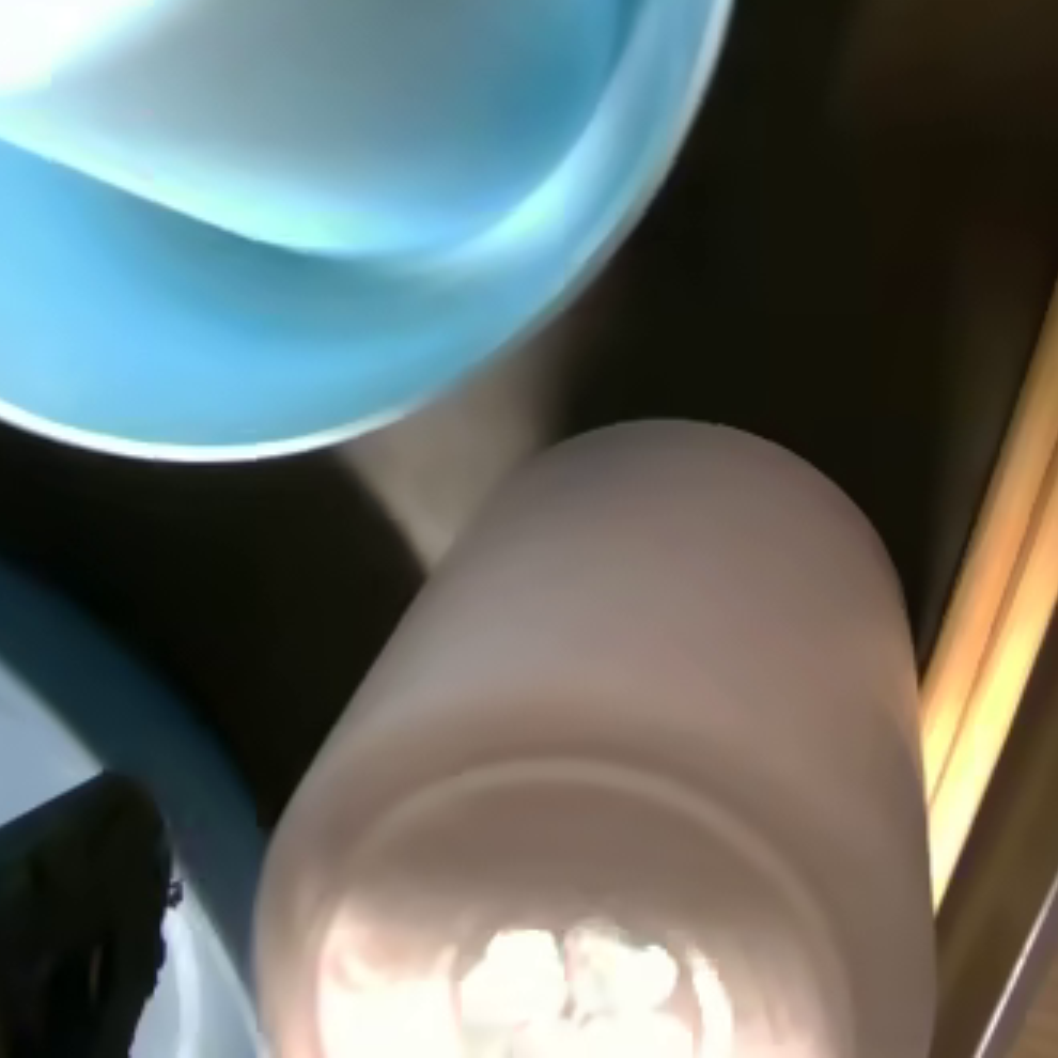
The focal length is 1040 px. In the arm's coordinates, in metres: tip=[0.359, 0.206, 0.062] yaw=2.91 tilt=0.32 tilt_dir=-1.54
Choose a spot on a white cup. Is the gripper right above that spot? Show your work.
White cup: pixel (607, 742)
Where the gripper would land: (655, 858)
Gap right in the picture ~ -0.003 m
Gap up in the picture ~ 0.016 m
Picture right, in the arm's axes = (cos(yaw), sin(yaw)) = (cos(2.91), sin(2.91)) = (-0.973, 0.230)
Picture up, in the arm's axes = (-sin(yaw), cos(yaw)) = (-0.230, -0.973)
Move = gap right * picture right + gap up * picture up = -0.003 * (-0.973, 0.230) + 0.016 * (-0.230, -0.973) = (-0.001, -0.016) m
New position = tip + move = (0.359, 0.206) + (-0.001, -0.016) = (0.358, 0.190) m
Distance to move = sqrt((-0.001)**2 + (-0.016)**2) = 0.016 m
Lined up (within 0.02 m)? 0.016 < 0.02, so yes
